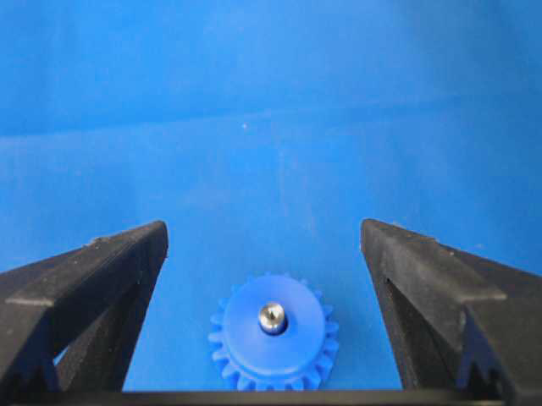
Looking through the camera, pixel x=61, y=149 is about 36 cm away.
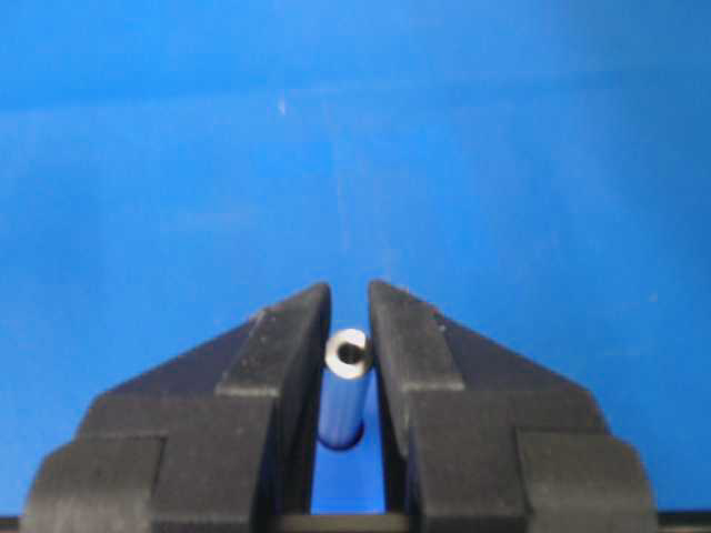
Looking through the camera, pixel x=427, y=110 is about 31 cm away.
